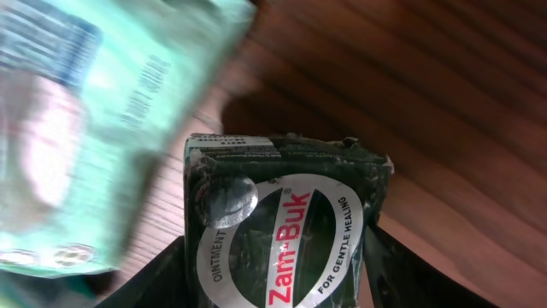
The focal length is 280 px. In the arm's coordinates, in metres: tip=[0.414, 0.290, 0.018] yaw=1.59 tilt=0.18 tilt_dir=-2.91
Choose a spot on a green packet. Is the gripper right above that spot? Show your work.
Green packet: at (285, 195)
Going straight down, the gripper lands at: (270, 254)
Gap right in the picture ≈ 0.006 m
Gap up in the picture ≈ 0.027 m
Picture right, in the arm's axes = (cos(yaw), sin(yaw)) = (cos(1.59), sin(1.59)) = (-0.019, 1.000)
Picture up, in the arm's axes = (-sin(yaw), cos(yaw)) = (-1.000, -0.019)
Move = gap right · picture right + gap up · picture up = 0.006 · (-0.019, 1.000) + 0.027 · (-1.000, -0.019) = (-0.027, 0.005) m
Goal = tip + move = (0.414, 0.290) + (-0.027, 0.005) = (0.387, 0.295) m
Distance to move = √((-0.027)² + 0.005²) = 0.027 m
Lined up (within 0.02 m)? 0.027 ≥ 0.02, so no
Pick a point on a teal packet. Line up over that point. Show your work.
Teal packet: at (111, 61)
Going straight down, the gripper lands at: (270, 254)
Gap right in the picture ≈ -0.040 m
Gap up in the picture ≈ 0.062 m
Picture right, in the arm's axes = (cos(yaw), sin(yaw)) = (cos(1.59), sin(1.59)) = (-0.019, 1.000)
Picture up, in the arm's axes = (-sin(yaw), cos(yaw)) = (-1.000, -0.019)
Move = gap right · picture right + gap up · picture up = -0.040 · (-0.019, 1.000) + 0.062 · (-1.000, -0.019) = (-0.061, -0.041) m
Goal = tip + move = (0.414, 0.290) + (-0.061, -0.041) = (0.353, 0.249) m
Distance to move = √((-0.061)² + (-0.041)²) = 0.073 m
Lined up before moving (within 0.02 m)? 0.073 ≥ 0.02, so no
